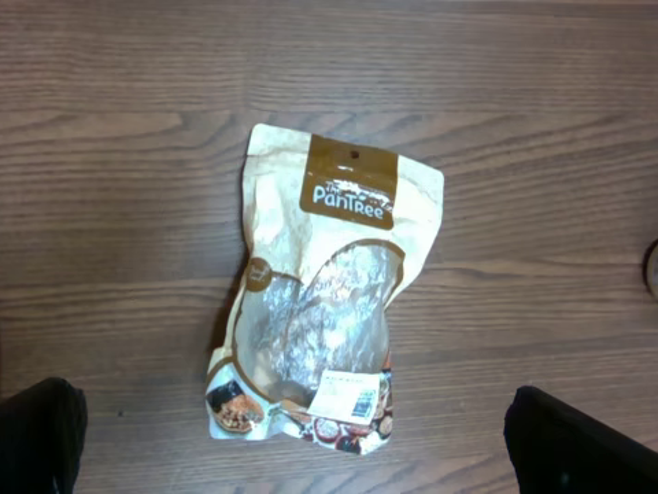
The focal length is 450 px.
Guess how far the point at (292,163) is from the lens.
about 31.9 cm
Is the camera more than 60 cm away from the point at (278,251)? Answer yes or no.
no
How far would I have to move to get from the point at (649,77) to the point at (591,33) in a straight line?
about 6.7 cm
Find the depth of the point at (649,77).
about 41.1 cm
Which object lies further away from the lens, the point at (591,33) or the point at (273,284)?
the point at (591,33)
